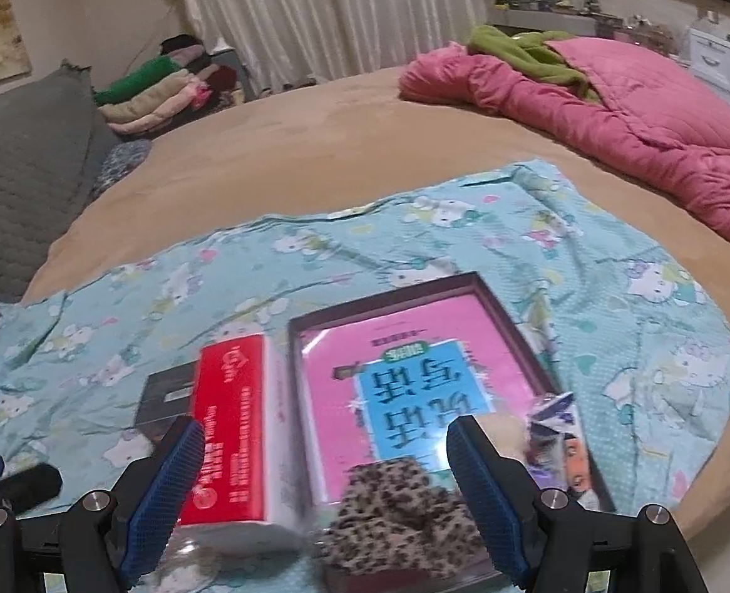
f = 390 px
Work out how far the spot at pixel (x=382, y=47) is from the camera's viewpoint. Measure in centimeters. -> 250.9cm.
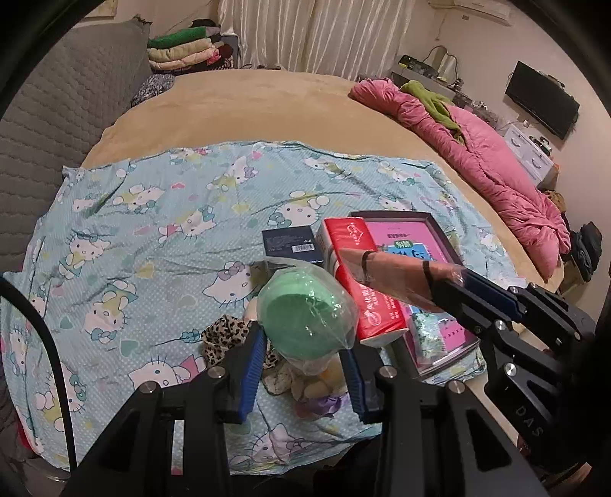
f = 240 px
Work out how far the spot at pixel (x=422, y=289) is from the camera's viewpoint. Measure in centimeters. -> 13.5cm.
